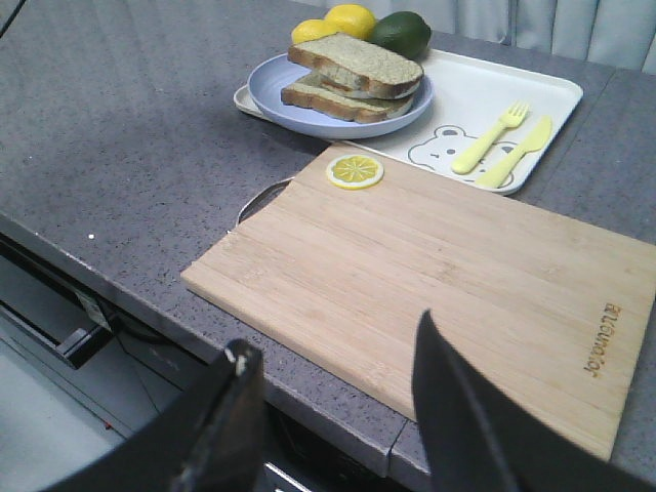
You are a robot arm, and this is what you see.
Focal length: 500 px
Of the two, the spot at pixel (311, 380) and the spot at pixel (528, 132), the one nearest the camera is the spot at pixel (311, 380).
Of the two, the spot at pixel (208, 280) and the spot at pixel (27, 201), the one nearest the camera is the spot at pixel (208, 280).
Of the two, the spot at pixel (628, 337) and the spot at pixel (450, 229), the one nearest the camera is the spot at pixel (628, 337).
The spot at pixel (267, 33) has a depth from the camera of 83.6 centimetres.
